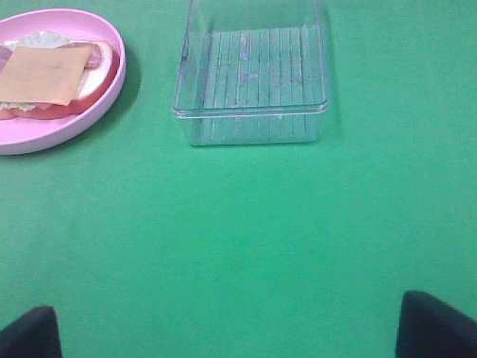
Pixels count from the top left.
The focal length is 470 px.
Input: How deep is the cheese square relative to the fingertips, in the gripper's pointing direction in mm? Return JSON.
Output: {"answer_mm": 397}
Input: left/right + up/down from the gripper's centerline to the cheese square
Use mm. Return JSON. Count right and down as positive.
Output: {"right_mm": -176, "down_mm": -29}
